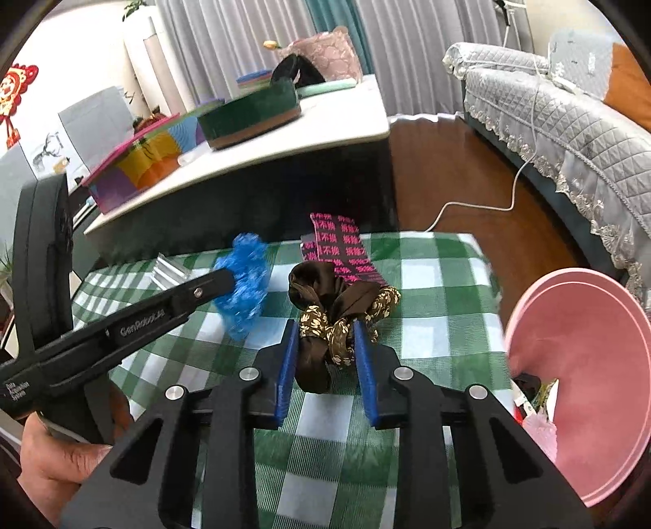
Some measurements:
Q1. Estimate the true distance between pixel (160, 133) and the brown floral scrunchie seen at (338, 313).
A1. Roughly 0.351 m.

Q2. So how far away from us is the brown floral scrunchie seen at (338, 313) in this picture?
A2. Roughly 0.136 m.

Q3. Say whether pixel (160, 133) is located less than 0.2 m from the camera that shot this. Answer yes or no.
A3. No.

Q4. If I'm looking through this camera, how far away is pixel (182, 394)?
A4. Roughly 0.063 m.

